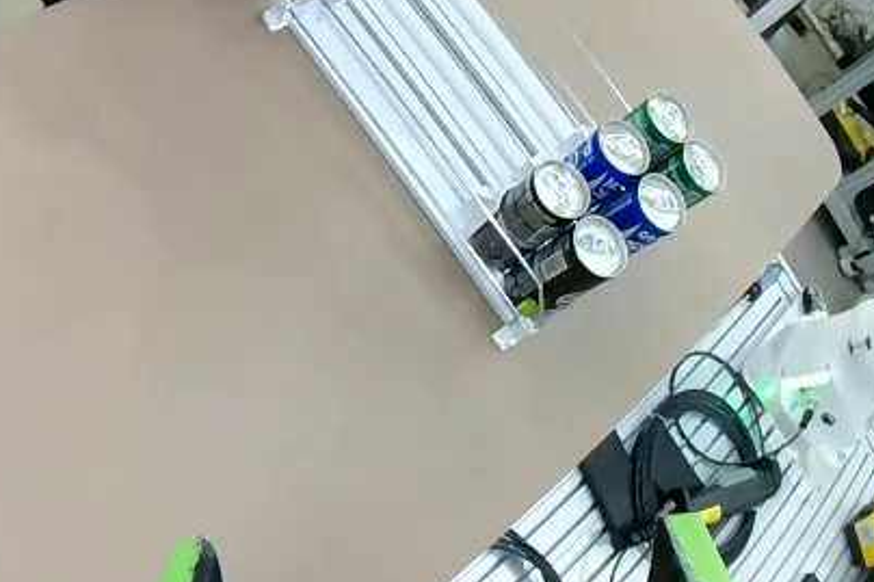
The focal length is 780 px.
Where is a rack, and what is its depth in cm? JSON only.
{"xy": [438, 83], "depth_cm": 73.9}
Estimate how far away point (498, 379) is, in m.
0.672
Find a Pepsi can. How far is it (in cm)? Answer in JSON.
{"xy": [611, 159], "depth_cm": 60.8}
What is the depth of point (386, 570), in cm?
58.5
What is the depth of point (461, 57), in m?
0.763
